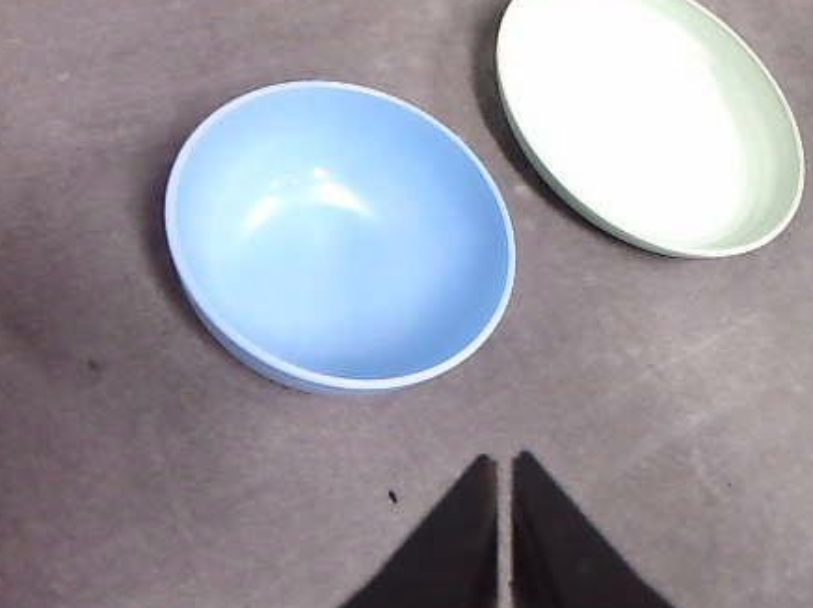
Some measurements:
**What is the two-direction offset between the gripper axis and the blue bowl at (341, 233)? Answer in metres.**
0.075 m to the left, 0.043 m down

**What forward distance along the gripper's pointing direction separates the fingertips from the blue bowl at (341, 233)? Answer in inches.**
approx. 10.0 in

